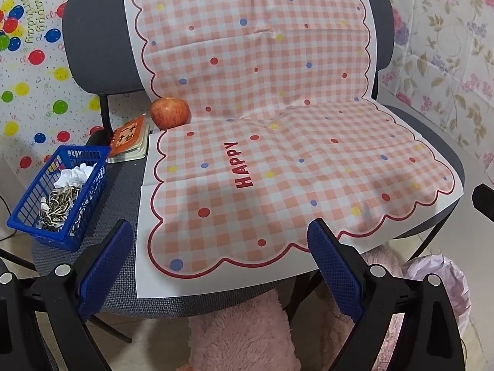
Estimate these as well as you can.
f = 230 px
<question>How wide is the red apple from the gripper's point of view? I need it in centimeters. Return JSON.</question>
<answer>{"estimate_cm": 7.9}</answer>
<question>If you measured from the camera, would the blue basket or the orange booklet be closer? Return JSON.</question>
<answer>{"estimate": "blue basket"}</answer>
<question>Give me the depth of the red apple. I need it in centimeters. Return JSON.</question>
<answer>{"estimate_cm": 44.6}</answer>
